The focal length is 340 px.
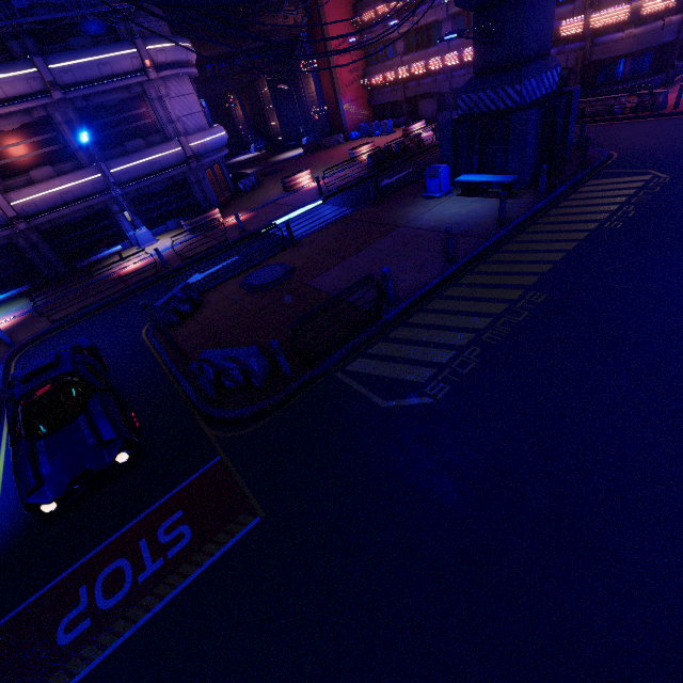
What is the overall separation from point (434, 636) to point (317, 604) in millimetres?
1532

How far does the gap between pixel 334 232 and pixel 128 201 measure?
1433 centimetres

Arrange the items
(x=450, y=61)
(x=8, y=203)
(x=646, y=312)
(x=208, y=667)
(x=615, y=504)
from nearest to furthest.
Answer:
1. (x=208, y=667)
2. (x=615, y=504)
3. (x=646, y=312)
4. (x=8, y=203)
5. (x=450, y=61)

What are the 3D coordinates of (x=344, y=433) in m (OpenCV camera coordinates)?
(0.05, 1.81, 6.70)

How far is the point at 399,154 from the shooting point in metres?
23.9

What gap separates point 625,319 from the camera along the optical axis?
7.29 meters

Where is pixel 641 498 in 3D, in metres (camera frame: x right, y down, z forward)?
(4.10, 2.15, 4.66)

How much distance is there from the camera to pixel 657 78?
21.3 meters

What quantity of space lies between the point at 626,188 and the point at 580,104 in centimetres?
1253

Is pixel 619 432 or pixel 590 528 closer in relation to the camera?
pixel 590 528

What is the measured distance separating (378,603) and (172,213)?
985 inches

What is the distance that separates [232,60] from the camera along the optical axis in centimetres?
3098

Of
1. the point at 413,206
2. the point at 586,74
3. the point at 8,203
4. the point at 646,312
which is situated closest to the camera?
the point at 646,312

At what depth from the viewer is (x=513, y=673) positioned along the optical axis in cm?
368

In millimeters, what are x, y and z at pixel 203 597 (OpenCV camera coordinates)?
(-2027, 3748, 5008)

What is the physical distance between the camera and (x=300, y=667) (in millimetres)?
4141

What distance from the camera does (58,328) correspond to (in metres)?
14.5

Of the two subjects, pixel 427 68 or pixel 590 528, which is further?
pixel 427 68

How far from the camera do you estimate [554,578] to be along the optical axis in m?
4.22

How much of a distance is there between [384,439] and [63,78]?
23.3 m

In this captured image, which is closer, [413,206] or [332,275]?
[332,275]

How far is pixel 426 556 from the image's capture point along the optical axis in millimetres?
4738

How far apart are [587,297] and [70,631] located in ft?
38.2
